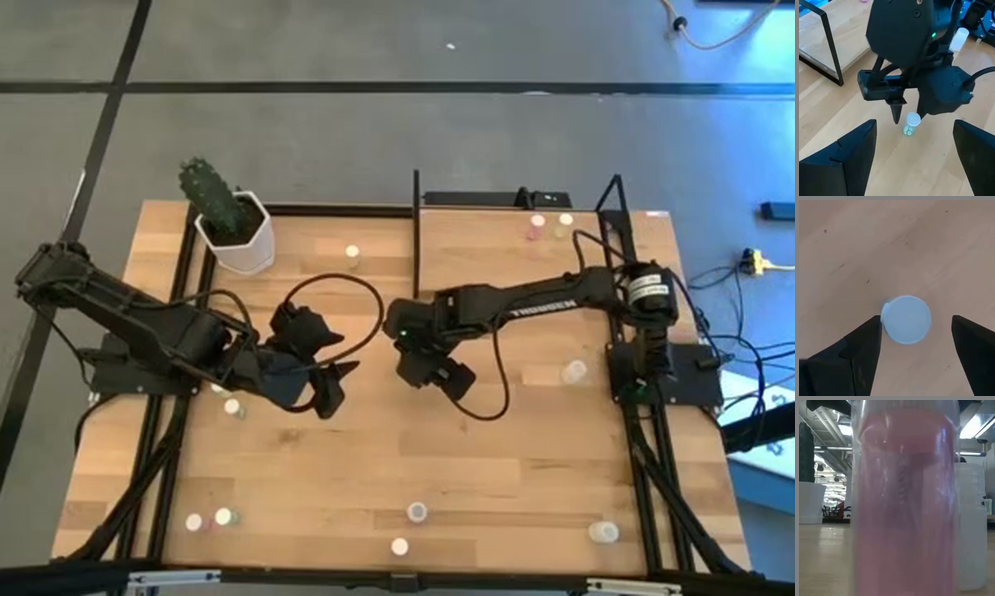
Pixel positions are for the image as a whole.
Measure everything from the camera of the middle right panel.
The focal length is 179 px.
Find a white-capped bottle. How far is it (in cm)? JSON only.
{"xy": [907, 319], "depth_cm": 9.6}
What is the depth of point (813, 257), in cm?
14.6
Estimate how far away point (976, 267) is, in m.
0.168
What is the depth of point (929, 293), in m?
0.162
